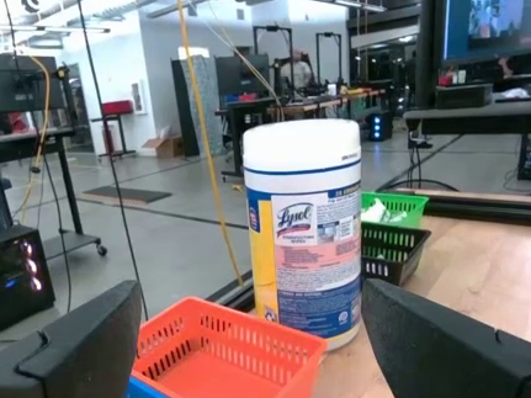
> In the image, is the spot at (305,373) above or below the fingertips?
below
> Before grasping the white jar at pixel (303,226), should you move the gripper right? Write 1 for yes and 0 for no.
1
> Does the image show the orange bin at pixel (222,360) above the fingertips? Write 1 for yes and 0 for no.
0
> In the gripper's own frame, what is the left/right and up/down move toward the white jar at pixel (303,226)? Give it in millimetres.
right 66 mm, then down 62 mm
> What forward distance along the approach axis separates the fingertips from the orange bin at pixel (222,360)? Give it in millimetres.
220 mm
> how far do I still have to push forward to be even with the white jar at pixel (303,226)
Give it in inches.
9 in
